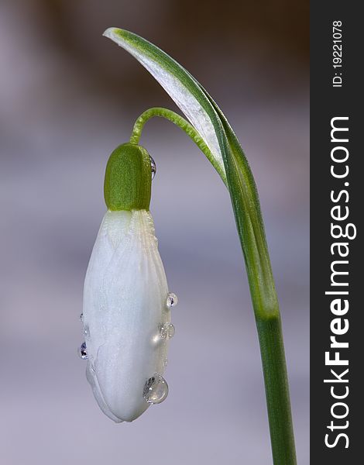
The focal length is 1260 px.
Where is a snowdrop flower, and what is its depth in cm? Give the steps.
Pixel: (126, 294)
Edge pixels: (126, 420), (128, 143)
Size in pixels = √((128 − 126)² + (420 − 143)²) = 277 px
Physical size ≈ 2.5 cm
Depth = focal length × physical size ÷ size in pixels = 1260 × 2.5 ÷ 277 = 11.4 cm
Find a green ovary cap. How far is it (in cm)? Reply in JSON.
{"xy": [128, 178], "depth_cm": 11.5}
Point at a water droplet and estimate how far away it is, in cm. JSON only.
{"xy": [155, 390], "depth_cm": 11.5}
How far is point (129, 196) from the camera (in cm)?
11.5
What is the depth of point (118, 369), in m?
0.113
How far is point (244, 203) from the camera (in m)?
0.111
